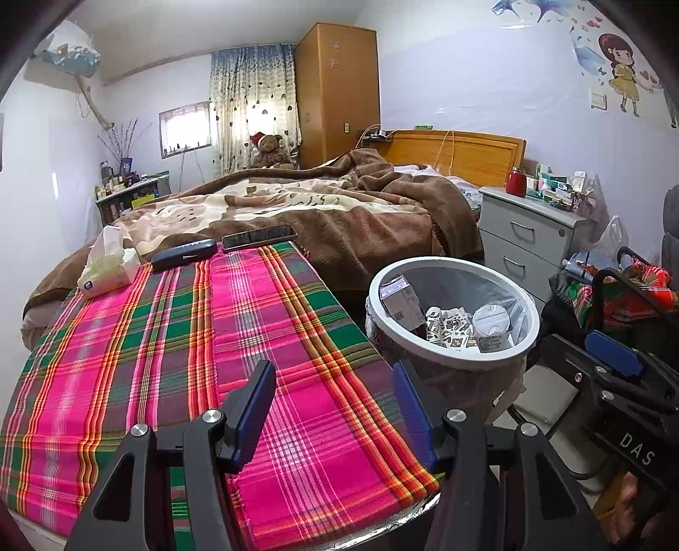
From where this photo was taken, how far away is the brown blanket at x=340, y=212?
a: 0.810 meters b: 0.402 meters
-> a: 0.810 meters
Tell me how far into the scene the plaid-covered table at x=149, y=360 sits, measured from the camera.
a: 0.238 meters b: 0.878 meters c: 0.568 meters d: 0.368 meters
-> a: 0.238 meters
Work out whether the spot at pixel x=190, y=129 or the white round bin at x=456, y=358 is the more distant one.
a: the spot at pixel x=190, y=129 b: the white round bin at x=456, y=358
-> a: the spot at pixel x=190, y=129
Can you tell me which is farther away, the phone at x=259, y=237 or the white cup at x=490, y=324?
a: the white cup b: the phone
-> b: the phone
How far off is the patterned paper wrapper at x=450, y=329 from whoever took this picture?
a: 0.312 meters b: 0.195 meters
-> a: 0.312 meters
